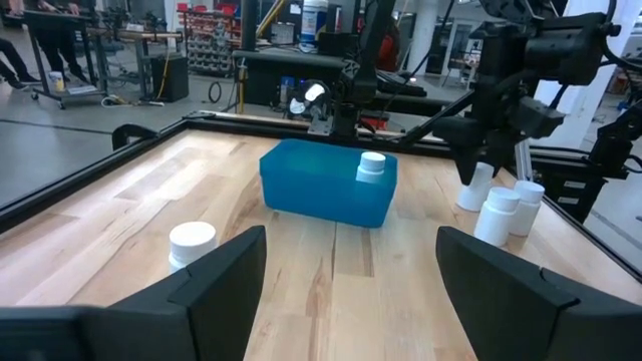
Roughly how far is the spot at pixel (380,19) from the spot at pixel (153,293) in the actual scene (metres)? 0.64 metres
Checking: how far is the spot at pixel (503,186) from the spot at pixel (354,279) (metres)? 0.46 metres
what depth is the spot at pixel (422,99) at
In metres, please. 0.99 metres
